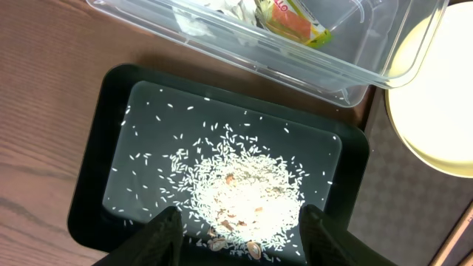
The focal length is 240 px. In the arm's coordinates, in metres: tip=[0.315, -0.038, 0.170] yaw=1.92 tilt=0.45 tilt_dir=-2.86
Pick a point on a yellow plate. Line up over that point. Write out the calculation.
Yellow plate: pixel (429, 106)
Where the gripper would land: (232, 162)
Offset right in the image: about 0.223 m
Offset up in the image: about 0.066 m
Image right, in the arm's axes = (cos(yaw), sin(yaw)) = (cos(1.92), sin(1.92)) = (-0.342, 0.940)
Image up, in the arm's axes = (-sin(yaw), cos(yaw)) = (-0.940, -0.342)
Move = offset right * image right + offset up * image up = 0.223 * (-0.342, 0.940) + 0.066 * (-0.940, -0.342) = (-0.138, 0.187) m
Goal = tip + move = (0.315, -0.038) + (-0.138, 0.187) = (0.177, 0.149) m
Length of the move = sqrt((-0.138)^2 + 0.187^2) = 0.232 m
Lined up to begin with (within 0.02 m)? 0.232 >= 0.02, so no
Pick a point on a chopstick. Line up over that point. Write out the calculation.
Chopstick: pixel (448, 243)
Where the gripper would land: (232, 162)
Offset right in the image: about 0.249 m
Offset up in the image: about -0.093 m
Image right, in the arm's axes = (cos(yaw), sin(yaw)) = (cos(1.92), sin(1.92)) = (-0.342, 0.940)
Image up, in the arm's axes = (-sin(yaw), cos(yaw)) = (-0.940, -0.342)
Move = offset right * image right + offset up * image up = 0.249 * (-0.342, 0.940) + (-0.093) * (-0.940, -0.342) = (0.002, 0.266) m
Goal = tip + move = (0.315, -0.038) + (0.002, 0.266) = (0.317, 0.228) m
Length of the move = sqrt(0.002^2 + 0.266^2) = 0.266 m
Lined up to begin with (within 0.02 m)? 0.266 >= 0.02, so no
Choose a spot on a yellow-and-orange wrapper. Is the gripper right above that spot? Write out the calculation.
Yellow-and-orange wrapper: pixel (286, 18)
Where the gripper would land: (232, 162)
Offset right in the image: about 0.055 m
Offset up in the image: about 0.154 m
Image right, in the arm's axes = (cos(yaw), sin(yaw)) = (cos(1.92), sin(1.92)) = (-0.342, 0.940)
Image up, in the arm's axes = (-sin(yaw), cos(yaw)) = (-0.940, -0.342)
Move = offset right * image right + offset up * image up = 0.055 * (-0.342, 0.940) + 0.154 * (-0.940, -0.342) = (-0.164, -0.001) m
Goal = tip + move = (0.315, -0.038) + (-0.164, -0.001) = (0.151, -0.039) m
Length of the move = sqrt((-0.164)^2 + (-0.001)^2) = 0.164 m
Lined up (within 0.02 m)? 0.164 >= 0.02, so no
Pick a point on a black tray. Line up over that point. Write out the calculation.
Black tray: pixel (330, 142)
Where the gripper would land: (232, 162)
Offset right in the image: about 0.110 m
Offset up in the image: about 0.023 m
Image right, in the arm's axes = (cos(yaw), sin(yaw)) = (cos(1.92), sin(1.92)) = (-0.342, 0.940)
Image up, in the arm's axes = (-sin(yaw), cos(yaw)) = (-0.940, -0.342)
Move = offset right * image right + offset up * image up = 0.110 * (-0.342, 0.940) + 0.023 * (-0.940, -0.342) = (-0.059, 0.096) m
Goal = tip + move = (0.315, -0.038) + (-0.059, 0.096) = (0.256, 0.058) m
Length of the move = sqrt((-0.059)^2 + 0.096^2) = 0.113 m
Lined up to begin with (within 0.02 m)? 0.113 >= 0.02, so no
